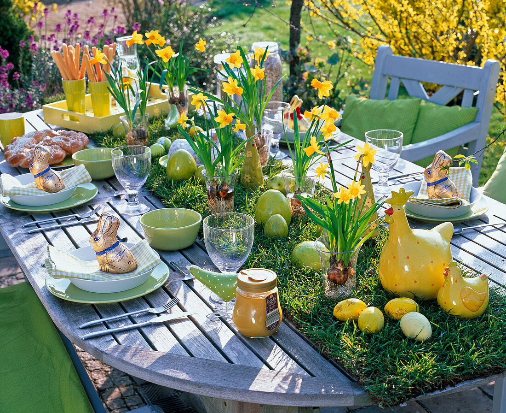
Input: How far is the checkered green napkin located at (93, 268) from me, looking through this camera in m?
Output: About 1.53 m.
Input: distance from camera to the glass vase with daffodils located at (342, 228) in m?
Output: About 1.41 m.
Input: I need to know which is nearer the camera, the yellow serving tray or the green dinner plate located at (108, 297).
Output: The green dinner plate.
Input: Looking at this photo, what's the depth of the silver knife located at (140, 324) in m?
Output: About 1.39 m.
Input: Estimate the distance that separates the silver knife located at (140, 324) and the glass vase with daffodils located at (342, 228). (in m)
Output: About 0.40 m.
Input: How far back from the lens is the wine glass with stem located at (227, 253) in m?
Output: About 1.47 m.
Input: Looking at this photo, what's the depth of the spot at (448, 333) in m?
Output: About 1.33 m.
